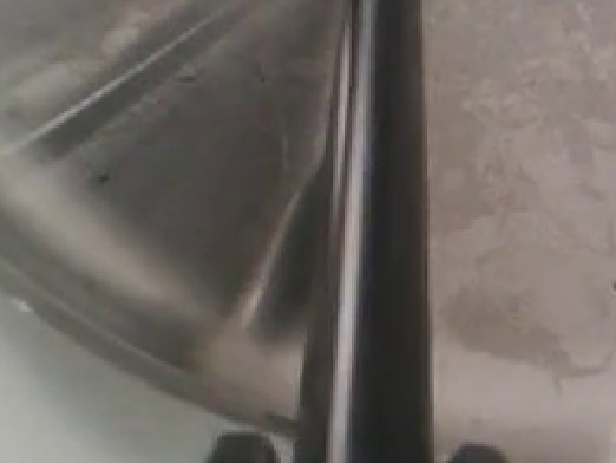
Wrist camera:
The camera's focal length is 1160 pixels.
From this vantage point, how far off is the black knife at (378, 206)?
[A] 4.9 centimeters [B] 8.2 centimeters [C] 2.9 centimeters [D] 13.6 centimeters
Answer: [D]
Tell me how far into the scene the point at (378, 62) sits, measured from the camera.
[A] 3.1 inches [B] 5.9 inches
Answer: [B]
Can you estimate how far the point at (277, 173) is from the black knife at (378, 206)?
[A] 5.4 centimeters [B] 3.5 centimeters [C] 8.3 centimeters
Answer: [A]
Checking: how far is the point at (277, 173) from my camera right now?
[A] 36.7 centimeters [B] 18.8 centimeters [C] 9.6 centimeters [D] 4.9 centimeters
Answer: [B]
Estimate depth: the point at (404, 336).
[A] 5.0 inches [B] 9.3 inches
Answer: [A]
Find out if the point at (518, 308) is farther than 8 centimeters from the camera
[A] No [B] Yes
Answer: [B]
